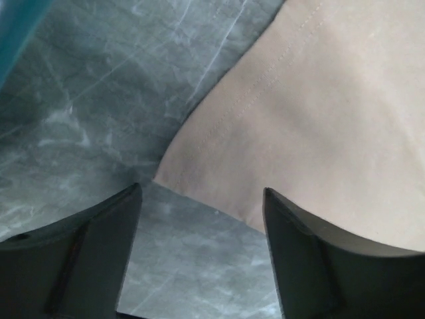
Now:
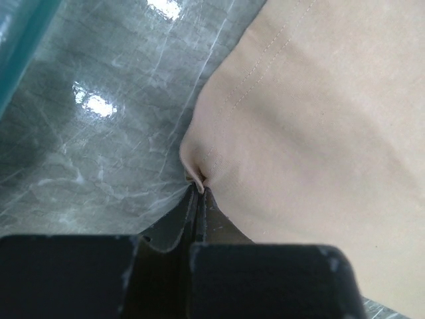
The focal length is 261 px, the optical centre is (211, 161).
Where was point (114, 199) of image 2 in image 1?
[121, 167]
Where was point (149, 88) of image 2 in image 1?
[170, 44]
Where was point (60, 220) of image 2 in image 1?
[60, 187]
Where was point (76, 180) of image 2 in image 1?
[81, 143]
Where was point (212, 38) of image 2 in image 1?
out of view
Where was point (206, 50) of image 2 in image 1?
[237, 6]
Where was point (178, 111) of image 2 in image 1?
[199, 74]
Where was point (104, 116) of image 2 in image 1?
[118, 72]
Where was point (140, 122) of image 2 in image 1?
[157, 83]
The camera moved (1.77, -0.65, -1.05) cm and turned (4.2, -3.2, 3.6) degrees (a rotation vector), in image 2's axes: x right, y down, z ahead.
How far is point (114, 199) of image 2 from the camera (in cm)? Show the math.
In image 1: (121, 167)
Lens distortion: small
Corrected for the turn = (121, 167) rotated by (-4.2, 3.2, -3.6) degrees = (138, 191)
Parallax in x = 138 - 114 = 24 px
Pixels from centre = 138 - 211 = -73 px
Depth = (focal length * move right - pixels from centre * move ahead) / parallax = (261 * 1.77 - (-73) * (-1.05)) / 24 = (461.97 - 76.65) / 24 = 385.32 / 24 = 16.1 cm
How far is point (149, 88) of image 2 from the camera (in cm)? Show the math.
In image 1: (170, 44)
Lens distortion: small
Corrected for the turn = (170, 44) rotated by (-4.2, 3.2, -3.6) degrees = (179, 69)
Parallax in x = 179 - 149 = 30 px
Pixels from centre = 179 - 211 = -32 px
Depth = (focal length * move right - pixels from centre * move ahead) / parallax = (261 * 1.77 - (-32) * (-1.05)) / 30 = (461.97 - 33.6) / 30 = 428.37 / 30 = 14.3 cm
